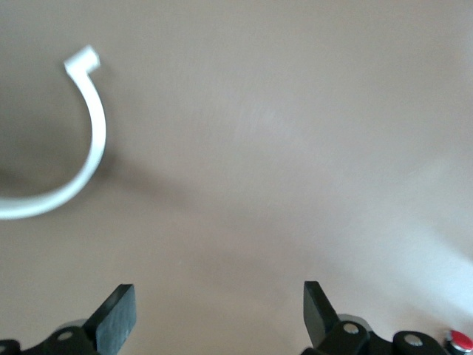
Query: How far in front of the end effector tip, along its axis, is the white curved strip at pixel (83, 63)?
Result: About 84 mm, forward only.
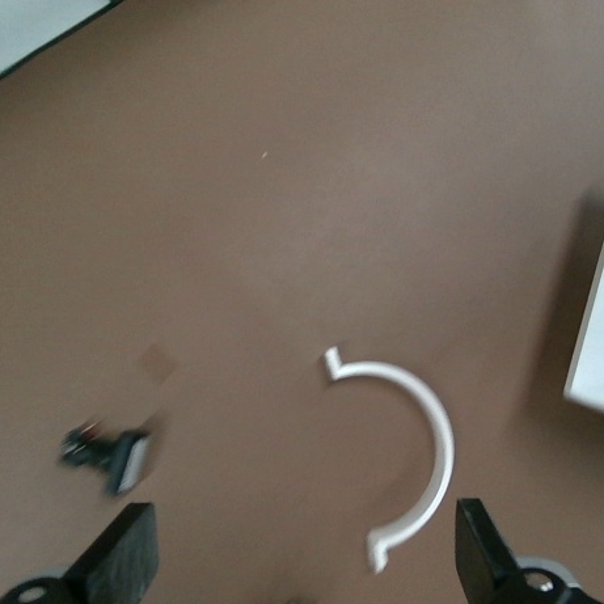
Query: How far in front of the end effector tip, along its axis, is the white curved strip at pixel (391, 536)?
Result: About 266 mm, forward only.
